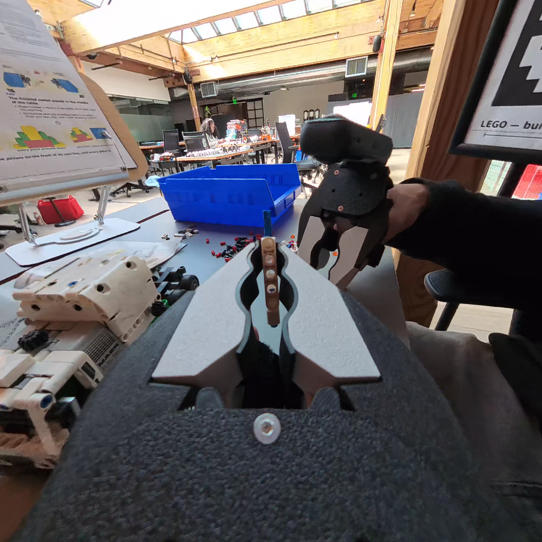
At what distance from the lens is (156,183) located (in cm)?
285.0

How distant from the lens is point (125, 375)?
0.064m

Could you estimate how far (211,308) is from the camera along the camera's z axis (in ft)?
0.285

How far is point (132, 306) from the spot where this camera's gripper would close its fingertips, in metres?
0.120

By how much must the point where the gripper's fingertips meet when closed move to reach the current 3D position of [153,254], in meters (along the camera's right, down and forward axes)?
(-0.215, -0.016, 0.265)

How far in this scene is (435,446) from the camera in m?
0.050

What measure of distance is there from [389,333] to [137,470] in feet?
0.250

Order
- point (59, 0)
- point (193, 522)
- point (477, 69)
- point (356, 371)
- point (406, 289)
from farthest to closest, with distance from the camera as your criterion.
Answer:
1. point (59, 0)
2. point (406, 289)
3. point (477, 69)
4. point (356, 371)
5. point (193, 522)

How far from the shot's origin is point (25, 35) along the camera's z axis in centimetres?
42.7

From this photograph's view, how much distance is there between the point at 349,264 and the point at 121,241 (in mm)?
475

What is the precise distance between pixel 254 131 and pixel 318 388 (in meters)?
5.511

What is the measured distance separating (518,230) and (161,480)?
40.8cm

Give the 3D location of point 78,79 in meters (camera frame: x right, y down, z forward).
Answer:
(-0.397, -0.396, 0.469)

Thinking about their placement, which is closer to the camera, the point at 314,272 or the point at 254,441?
the point at 254,441

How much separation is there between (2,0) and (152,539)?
818 mm

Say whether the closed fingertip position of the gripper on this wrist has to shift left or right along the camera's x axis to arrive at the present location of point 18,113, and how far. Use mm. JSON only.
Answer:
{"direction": "left", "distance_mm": 431}

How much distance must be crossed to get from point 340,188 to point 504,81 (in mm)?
480

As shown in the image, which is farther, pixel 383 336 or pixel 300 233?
pixel 300 233

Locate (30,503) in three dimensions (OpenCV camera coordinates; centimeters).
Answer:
(-14.4, 13.9, 13.6)

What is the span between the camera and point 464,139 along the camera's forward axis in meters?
0.501

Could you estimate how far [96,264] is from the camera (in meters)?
0.182

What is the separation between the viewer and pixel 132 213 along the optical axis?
26.31 inches

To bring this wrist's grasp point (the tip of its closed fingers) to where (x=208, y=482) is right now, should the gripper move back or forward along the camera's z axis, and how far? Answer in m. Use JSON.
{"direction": "back", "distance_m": 0.110}

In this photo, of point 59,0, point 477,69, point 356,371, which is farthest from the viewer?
point 59,0

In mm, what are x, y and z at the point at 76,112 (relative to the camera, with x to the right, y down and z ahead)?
(-385, -314, 451)

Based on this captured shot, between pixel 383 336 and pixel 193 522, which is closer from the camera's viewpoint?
pixel 193 522

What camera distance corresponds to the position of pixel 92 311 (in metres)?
0.155
